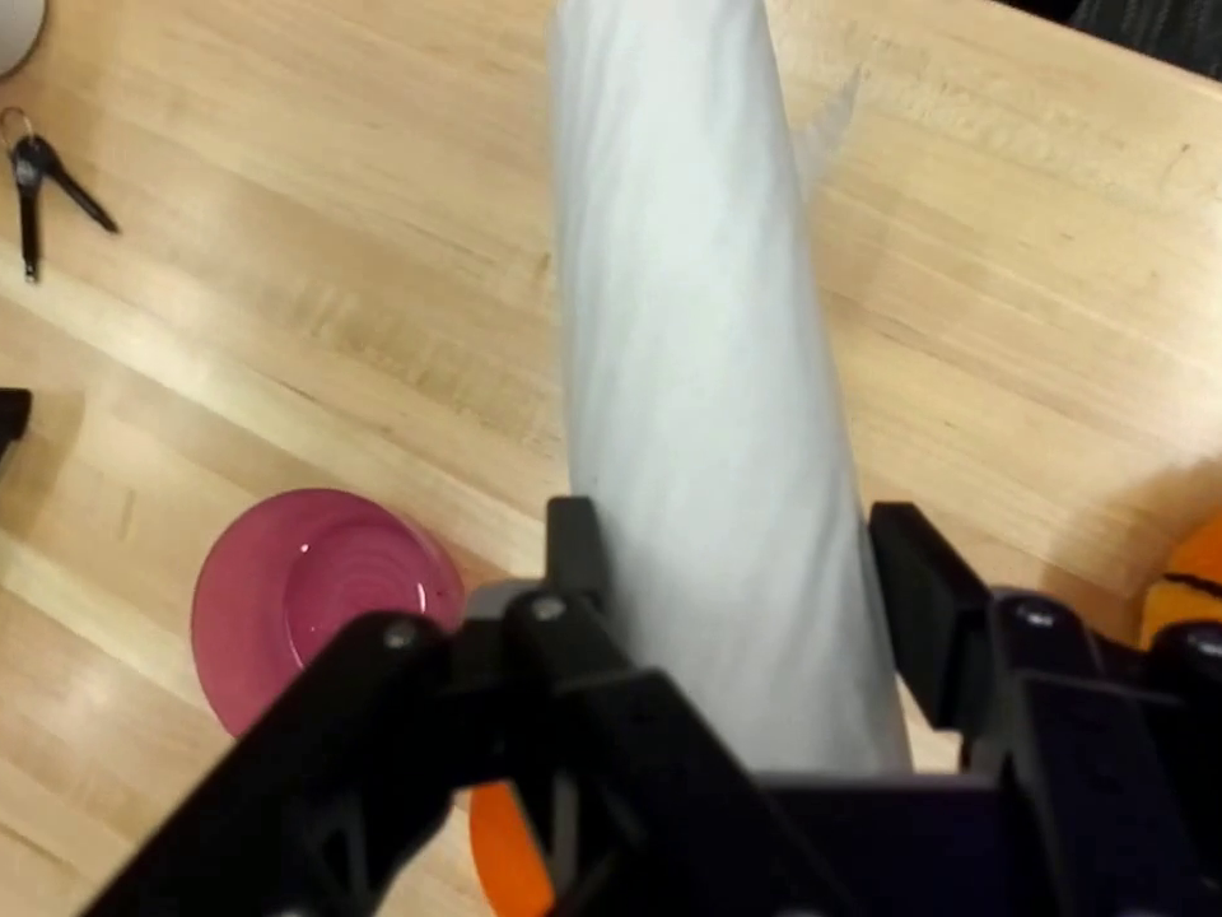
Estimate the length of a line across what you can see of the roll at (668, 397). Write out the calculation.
Physical size ≈ 4.7 cm
Endpoints: (566, 417), (833, 367)
Apparent size = sqrt((833 - 566)^2 + (417 - 367)^2) = 272 px
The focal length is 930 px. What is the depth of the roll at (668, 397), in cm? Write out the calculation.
Distance = focal length * physical size / apparent size = 930 * 4.7 / 272 = 16.1 cm
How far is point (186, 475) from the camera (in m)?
0.446
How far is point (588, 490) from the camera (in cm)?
15.9
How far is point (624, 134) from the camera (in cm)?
17.1
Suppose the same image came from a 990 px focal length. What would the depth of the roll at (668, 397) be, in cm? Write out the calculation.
Distance = focal length * physical size / apparent size = 990 * 4.7 / 272 = 17.1 cm
